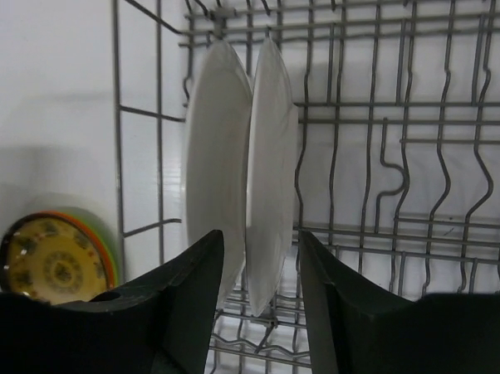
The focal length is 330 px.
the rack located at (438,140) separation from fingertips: 20.3 cm
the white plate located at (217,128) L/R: left
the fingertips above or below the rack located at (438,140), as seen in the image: below
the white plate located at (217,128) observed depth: 16.4 cm
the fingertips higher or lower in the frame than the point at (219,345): higher
